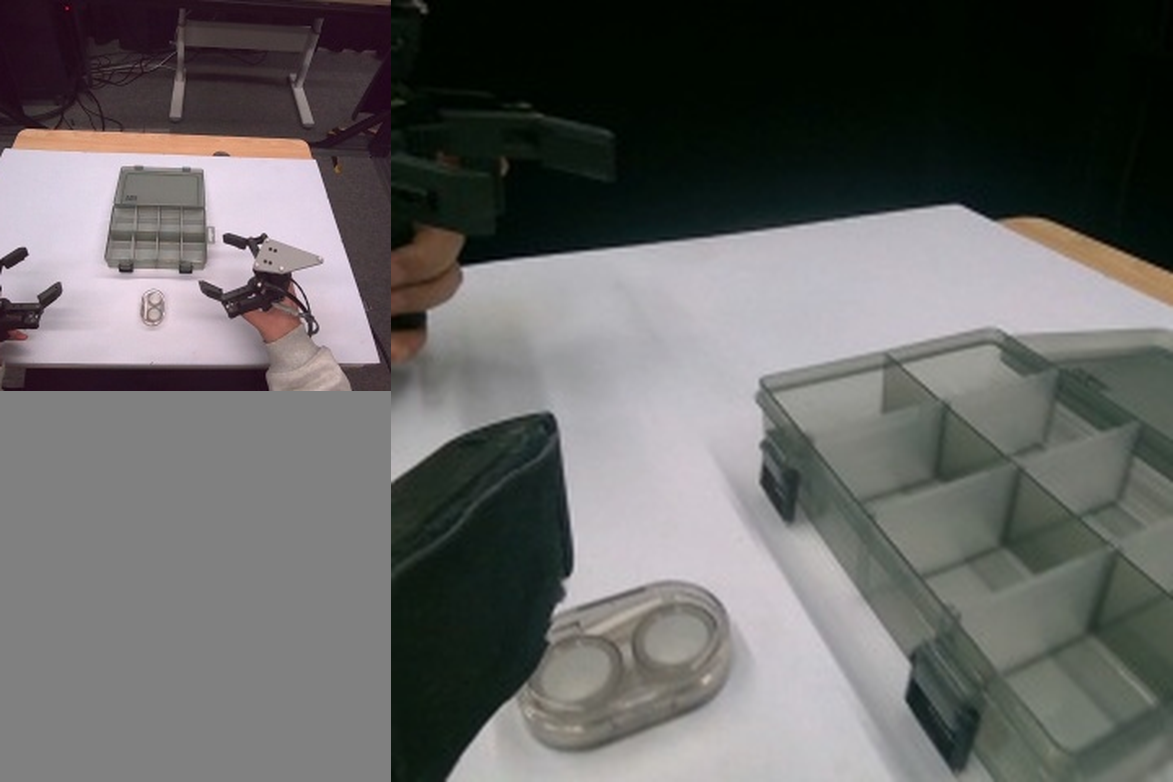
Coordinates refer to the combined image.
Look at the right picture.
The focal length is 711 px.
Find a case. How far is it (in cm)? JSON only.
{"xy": [630, 663], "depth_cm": 21.1}
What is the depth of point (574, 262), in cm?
52.2
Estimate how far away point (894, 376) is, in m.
0.326
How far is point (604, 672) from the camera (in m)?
0.208
